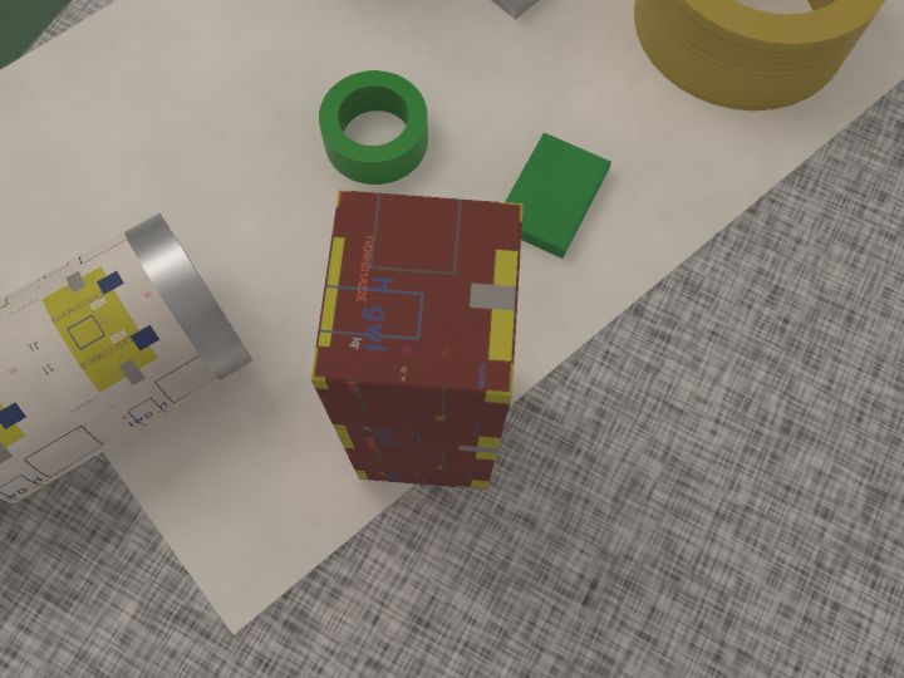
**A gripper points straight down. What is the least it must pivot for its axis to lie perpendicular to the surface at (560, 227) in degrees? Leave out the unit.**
0

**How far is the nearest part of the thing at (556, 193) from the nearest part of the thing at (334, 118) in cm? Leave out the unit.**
4.6

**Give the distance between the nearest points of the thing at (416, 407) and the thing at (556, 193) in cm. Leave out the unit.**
5.6

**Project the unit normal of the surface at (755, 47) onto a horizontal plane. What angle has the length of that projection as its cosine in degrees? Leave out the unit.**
0

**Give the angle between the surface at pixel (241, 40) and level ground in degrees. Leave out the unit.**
0

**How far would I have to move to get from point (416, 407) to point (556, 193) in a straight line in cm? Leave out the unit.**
17.8

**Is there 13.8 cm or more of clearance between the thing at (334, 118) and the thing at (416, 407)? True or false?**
False.

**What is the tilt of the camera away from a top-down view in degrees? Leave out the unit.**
20

